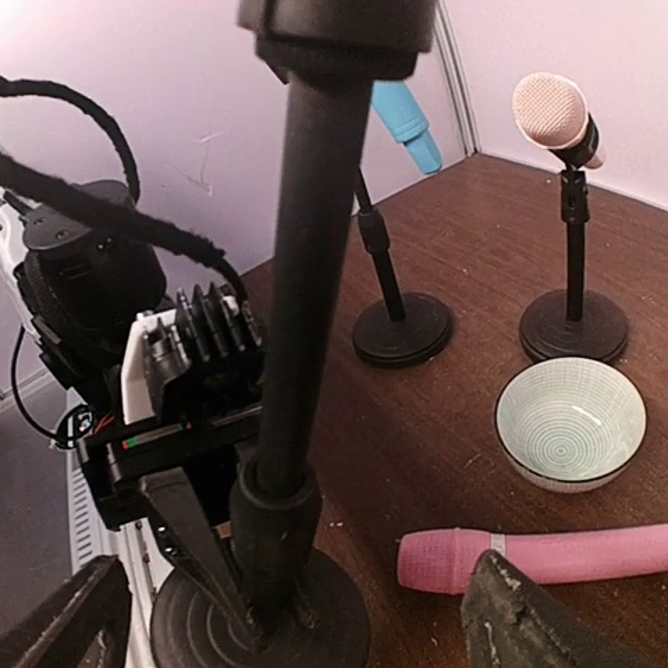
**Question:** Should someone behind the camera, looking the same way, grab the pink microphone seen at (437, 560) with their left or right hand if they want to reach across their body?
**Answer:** Left.

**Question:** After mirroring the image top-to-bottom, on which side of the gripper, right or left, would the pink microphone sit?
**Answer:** Right.

